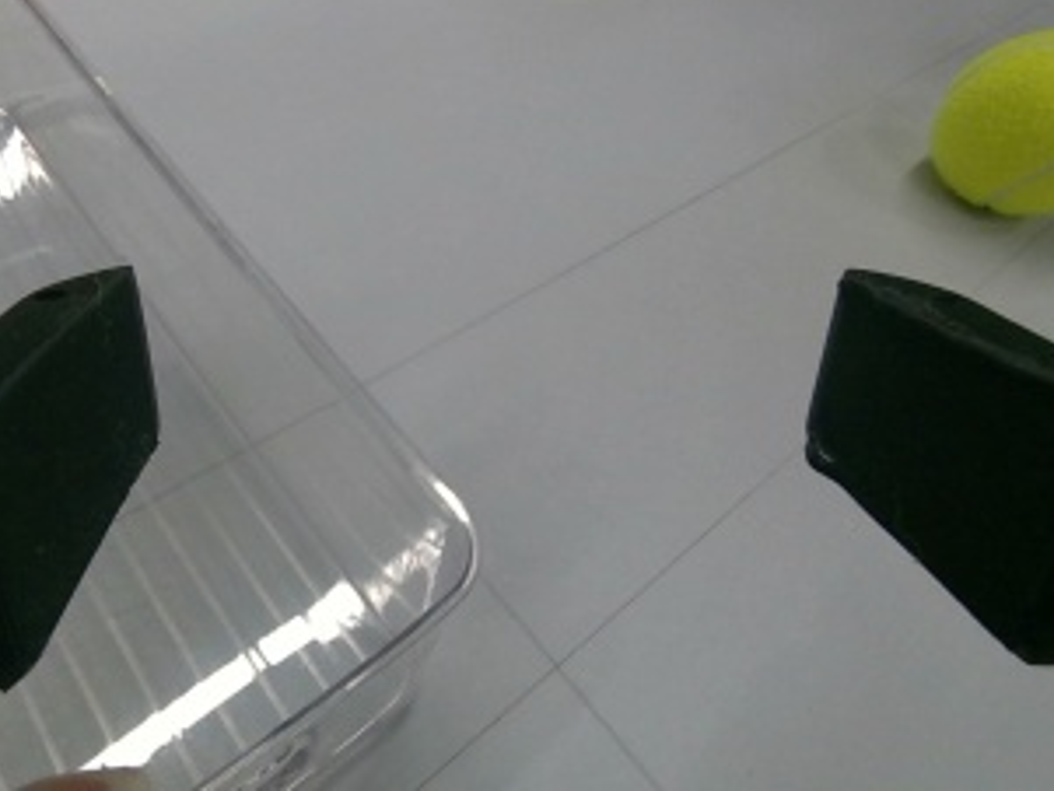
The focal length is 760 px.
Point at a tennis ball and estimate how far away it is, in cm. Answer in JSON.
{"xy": [1045, 120], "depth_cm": 26.4}
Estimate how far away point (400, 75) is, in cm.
31.5
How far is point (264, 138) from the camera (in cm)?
27.9
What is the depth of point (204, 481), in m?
0.193
